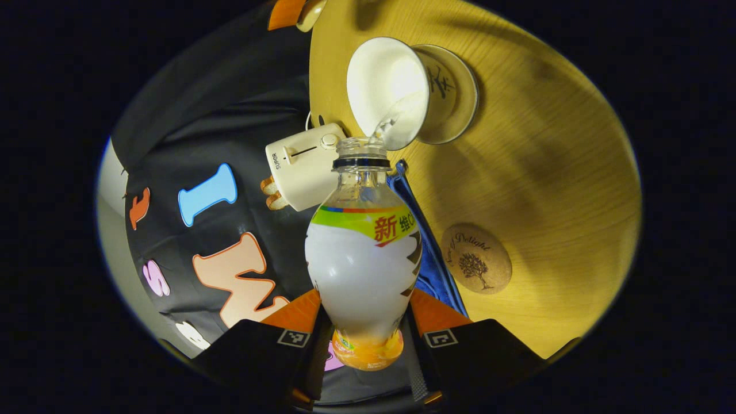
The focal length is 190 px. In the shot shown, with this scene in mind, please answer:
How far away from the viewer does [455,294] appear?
0.221 meters

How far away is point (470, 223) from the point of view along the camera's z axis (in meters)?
0.174

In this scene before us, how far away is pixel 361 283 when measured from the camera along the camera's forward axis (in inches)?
3.11

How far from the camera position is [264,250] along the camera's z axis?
0.551 metres

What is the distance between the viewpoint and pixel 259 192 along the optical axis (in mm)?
600

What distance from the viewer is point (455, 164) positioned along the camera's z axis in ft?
0.529

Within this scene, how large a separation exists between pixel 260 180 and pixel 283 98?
21.30 inches

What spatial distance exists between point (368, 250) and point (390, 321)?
5.7 centimetres

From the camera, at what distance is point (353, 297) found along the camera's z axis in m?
0.082

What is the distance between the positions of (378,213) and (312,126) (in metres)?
0.764

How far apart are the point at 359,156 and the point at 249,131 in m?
0.828

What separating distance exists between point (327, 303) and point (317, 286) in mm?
14

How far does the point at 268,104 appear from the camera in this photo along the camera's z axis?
26.76 inches

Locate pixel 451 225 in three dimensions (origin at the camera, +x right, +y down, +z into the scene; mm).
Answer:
(95, 19, 200)

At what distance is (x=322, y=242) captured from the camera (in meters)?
0.084

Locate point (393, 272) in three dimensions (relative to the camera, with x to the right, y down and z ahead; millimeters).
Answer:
(11, 32, 80)

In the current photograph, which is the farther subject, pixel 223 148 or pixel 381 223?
pixel 223 148

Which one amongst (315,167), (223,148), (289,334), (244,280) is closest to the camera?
(289,334)

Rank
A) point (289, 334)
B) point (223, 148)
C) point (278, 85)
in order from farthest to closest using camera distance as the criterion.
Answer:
1. point (278, 85)
2. point (223, 148)
3. point (289, 334)

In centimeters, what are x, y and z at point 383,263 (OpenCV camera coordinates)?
(0.6, 2.7, 7.9)

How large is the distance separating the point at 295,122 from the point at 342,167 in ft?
2.608

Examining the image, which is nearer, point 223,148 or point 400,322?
point 400,322
